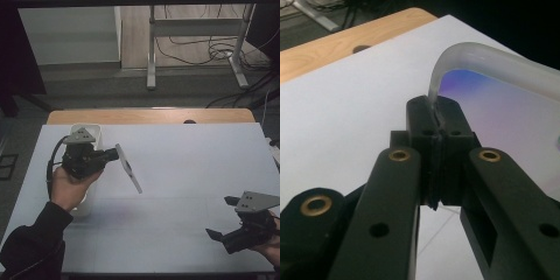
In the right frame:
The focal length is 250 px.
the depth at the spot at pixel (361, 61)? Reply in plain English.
The depth is 43.1 cm.
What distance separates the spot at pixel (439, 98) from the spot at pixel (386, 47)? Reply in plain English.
~38.6 cm
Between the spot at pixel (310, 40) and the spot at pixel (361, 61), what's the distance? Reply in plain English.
It comes to 135.5 cm.
